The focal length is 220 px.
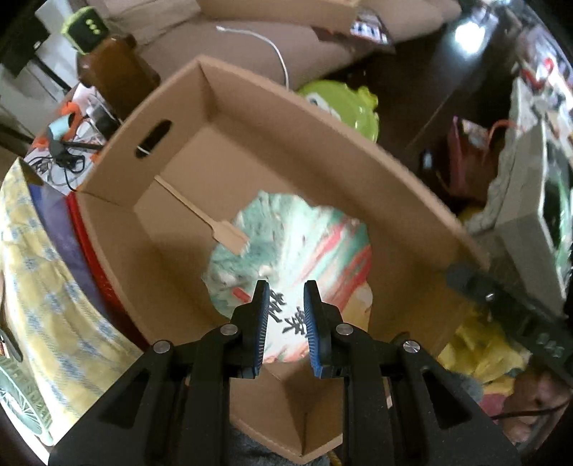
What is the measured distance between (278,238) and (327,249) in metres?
0.058

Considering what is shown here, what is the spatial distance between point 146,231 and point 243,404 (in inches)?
10.08

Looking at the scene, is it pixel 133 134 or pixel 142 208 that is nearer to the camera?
pixel 133 134

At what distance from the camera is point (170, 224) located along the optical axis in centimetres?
27.6

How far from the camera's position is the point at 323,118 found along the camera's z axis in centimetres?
16.6

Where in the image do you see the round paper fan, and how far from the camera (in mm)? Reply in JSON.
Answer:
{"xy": [304, 244], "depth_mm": 250}

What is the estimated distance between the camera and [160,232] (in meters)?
0.275

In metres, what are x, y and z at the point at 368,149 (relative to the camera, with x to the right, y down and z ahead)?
(0.067, -0.065, 0.158)

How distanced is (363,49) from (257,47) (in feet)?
0.932

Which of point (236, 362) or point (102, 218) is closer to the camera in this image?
point (236, 362)

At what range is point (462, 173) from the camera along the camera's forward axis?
548 mm

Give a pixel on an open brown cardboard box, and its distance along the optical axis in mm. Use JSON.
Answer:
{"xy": [118, 151], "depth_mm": 202}

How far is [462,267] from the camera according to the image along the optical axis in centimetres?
11.2

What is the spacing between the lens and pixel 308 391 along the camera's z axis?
0.215m

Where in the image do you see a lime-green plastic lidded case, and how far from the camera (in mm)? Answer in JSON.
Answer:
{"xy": [344, 108], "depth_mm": 370}

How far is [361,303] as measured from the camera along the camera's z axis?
0.774 feet

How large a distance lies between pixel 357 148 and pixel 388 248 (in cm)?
13.4

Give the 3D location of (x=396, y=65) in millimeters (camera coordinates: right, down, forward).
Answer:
(564, -834, 772)

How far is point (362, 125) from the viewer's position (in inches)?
14.57

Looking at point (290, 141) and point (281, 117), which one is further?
point (290, 141)
